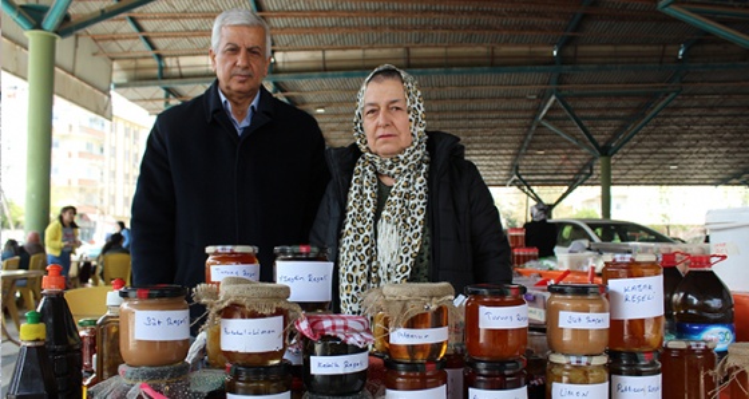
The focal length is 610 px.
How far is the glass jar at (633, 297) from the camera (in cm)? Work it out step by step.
Edges: (631, 254), (635, 352)
True span ≈ 17.4 cm
Span in the image = √((635 - 631)² + (352 - 254)²) = 98 px
Depth = focal length × true span / span in the image = 610 × 17.4 / 98 = 108.3 cm
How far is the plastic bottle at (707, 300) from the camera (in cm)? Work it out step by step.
Edges: (715, 254), (721, 357)
True span ≈ 22.6 cm
Span in the image = √((721 - 715)² + (357 - 254)²) = 103 px
Depth = focal length × true span / span in the image = 610 × 22.6 / 103 = 133.8 cm
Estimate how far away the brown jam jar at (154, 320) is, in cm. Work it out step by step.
Edges: (156, 285), (156, 366)
True span ≈ 13.0 cm
Span in the image = 366 - 285 = 81 px
Depth = focal length × true span / span in the image = 610 × 13.0 / 81 = 97.9 cm
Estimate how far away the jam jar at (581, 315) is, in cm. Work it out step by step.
Edges: (577, 283), (577, 355)
True span ≈ 12.0 cm
Span in the image = 355 - 283 = 72 px
Depth = focal length × true span / span in the image = 610 × 12.0 / 72 = 101.7 cm
